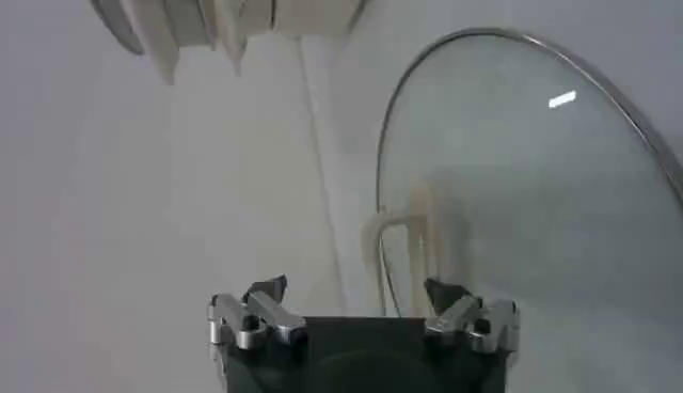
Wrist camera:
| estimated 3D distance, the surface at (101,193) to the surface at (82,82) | 7.1 inches |
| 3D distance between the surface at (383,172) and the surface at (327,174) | 10.0 inches |
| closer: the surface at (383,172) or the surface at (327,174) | the surface at (383,172) |
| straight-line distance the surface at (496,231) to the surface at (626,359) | 3.3 inches |
